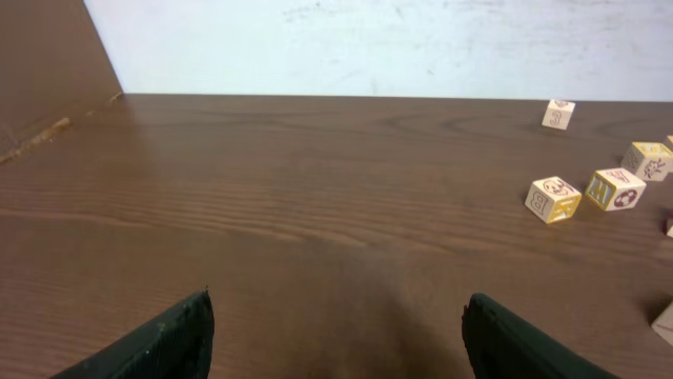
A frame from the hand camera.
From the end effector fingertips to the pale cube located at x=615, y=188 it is 34 centimeters.
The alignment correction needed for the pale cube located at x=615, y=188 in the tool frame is 26 centimeters right and 7 centimeters down.
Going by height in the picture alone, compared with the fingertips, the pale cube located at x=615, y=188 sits higher.
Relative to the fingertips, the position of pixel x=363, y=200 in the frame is higher.
